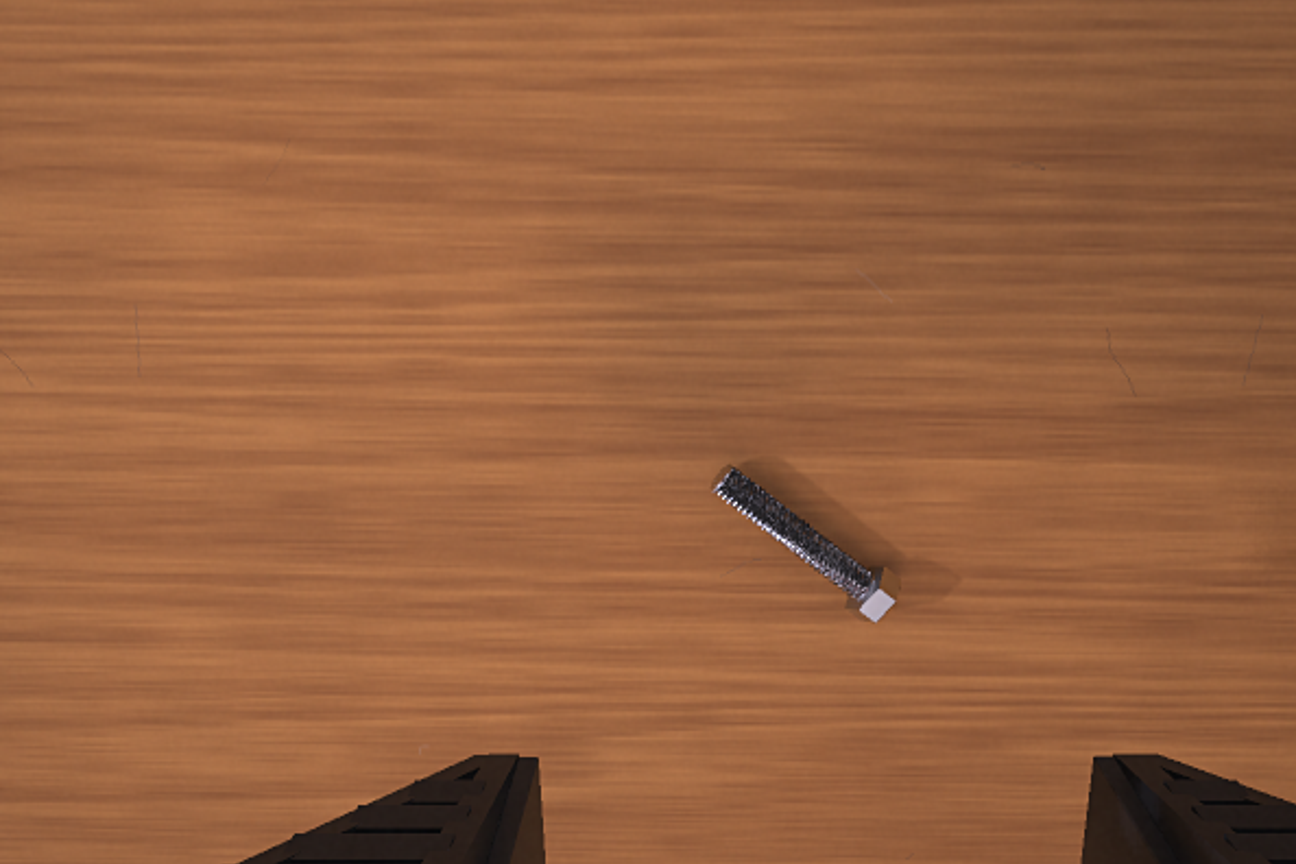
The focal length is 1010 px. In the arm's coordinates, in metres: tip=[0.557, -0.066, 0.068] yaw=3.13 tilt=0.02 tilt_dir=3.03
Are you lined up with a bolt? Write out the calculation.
Bolt: at (812, 546)
Spot straight below the gripper: (762, 527)
Error right in the picture ≈ 0.009 m
Error up in the picture ≈ 0.000 m
Picture right, in the arm's axes = (cos(yaw), sin(yaw)) = (cos(3.13), sin(3.13)) = (-1.000, 0.012)
Picture up, in the arm's axes = (-sin(yaw), cos(yaw)) = (-0.012, -1.000)
Move = error right × picture right + error up × picture up = 0.009 × (-1.000, 0.012) + 0.000 × (-0.012, -1.000) = (-0.009, 0.000) m
Target = tip + move = (0.557, -0.066) + (-0.009, 0.000) = (0.548, -0.066) m
Distance to move = √((-0.009)² + 0.000²) = 0.009 m
Lined up (within 0.02 m)? 0.009 < 0.02, so yes
